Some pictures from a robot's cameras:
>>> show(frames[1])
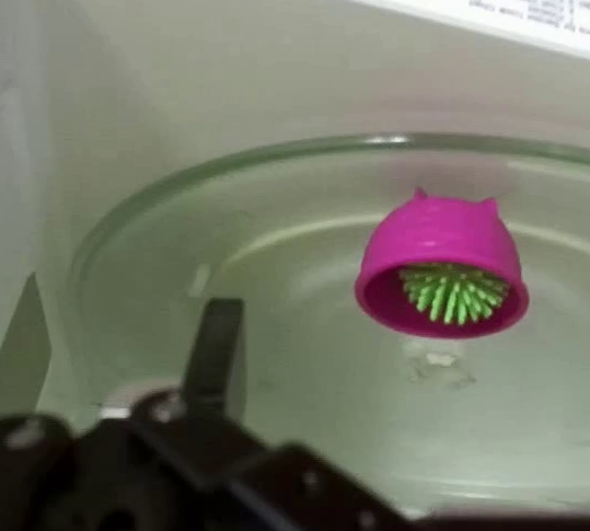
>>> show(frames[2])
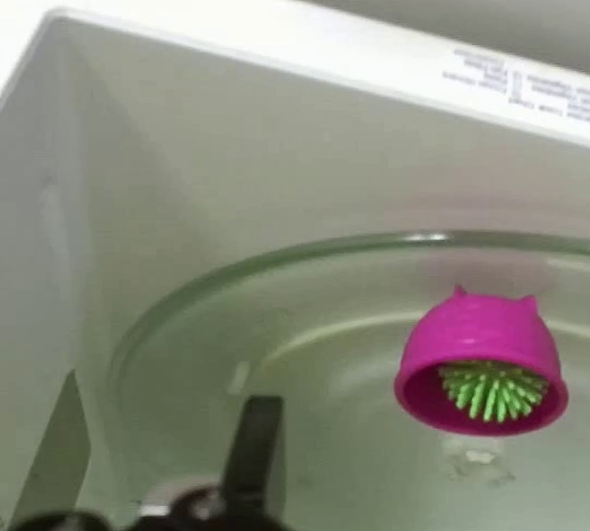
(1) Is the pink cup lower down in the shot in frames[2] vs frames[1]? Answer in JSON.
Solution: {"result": "yes"}
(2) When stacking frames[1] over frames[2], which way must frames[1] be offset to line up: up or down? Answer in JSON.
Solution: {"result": "down"}
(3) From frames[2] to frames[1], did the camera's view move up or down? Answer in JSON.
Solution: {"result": "down"}
